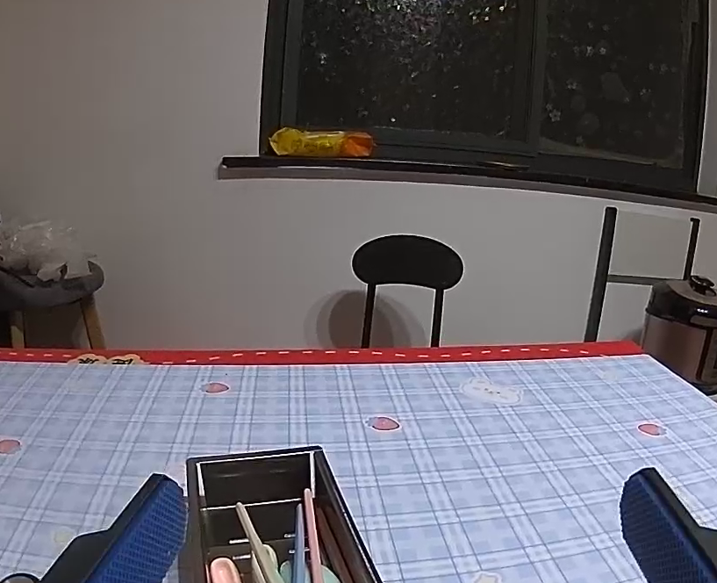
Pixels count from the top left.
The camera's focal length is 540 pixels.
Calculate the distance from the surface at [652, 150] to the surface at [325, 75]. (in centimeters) 107.1 centimeters.
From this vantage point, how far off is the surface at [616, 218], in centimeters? 144.5 centimeters.
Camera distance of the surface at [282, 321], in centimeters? 140.4 centimeters.
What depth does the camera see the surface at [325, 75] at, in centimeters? 135.4 centimeters.
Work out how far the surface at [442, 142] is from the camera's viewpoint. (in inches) 56.4 inches.
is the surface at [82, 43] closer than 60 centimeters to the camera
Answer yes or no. No.
